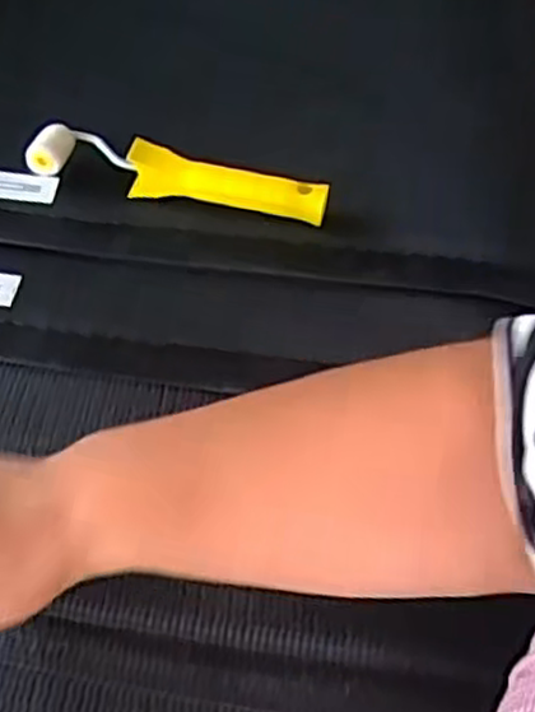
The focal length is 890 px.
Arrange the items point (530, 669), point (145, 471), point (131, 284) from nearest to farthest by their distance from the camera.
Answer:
point (530, 669)
point (145, 471)
point (131, 284)

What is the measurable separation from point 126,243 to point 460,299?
21.2cm

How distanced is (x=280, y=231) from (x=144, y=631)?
0.267 meters

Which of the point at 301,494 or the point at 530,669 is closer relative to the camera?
the point at 530,669

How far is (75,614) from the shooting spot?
451 millimetres

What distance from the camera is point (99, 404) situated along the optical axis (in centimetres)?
51.2

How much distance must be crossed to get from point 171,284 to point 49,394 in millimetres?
106

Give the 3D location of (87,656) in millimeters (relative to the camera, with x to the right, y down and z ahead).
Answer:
(-89, 144, 440)

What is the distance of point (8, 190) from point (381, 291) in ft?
0.858

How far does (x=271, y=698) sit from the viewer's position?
0.431 meters

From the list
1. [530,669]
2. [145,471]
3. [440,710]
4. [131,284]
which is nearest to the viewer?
[530,669]

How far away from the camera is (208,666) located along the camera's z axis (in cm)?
44.0

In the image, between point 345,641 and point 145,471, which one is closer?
point 145,471

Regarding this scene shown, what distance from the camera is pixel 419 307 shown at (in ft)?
1.809

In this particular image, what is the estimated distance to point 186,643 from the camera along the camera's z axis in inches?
17.59

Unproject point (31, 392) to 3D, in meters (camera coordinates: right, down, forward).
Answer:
(-0.138, 0.021, 0.511)

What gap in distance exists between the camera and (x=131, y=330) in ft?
1.765

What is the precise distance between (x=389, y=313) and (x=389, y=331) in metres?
0.013

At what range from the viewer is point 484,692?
16.92 inches

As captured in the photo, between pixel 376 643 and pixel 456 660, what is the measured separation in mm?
36

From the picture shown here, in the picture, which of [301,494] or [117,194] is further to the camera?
[117,194]

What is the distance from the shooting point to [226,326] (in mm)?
539

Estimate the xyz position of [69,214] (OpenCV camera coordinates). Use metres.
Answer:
(-0.135, -0.097, 0.589)
